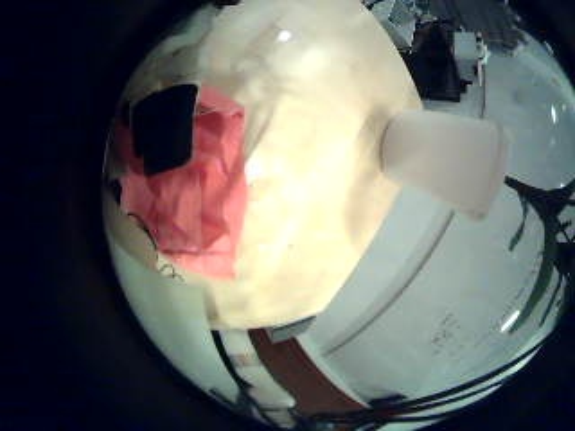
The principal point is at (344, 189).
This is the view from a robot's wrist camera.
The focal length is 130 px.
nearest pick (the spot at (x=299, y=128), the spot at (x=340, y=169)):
spot at (x=299, y=128)
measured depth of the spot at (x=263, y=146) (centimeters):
12.8
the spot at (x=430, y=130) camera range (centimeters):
17.8
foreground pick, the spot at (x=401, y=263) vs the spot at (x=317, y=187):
spot at (x=317, y=187)
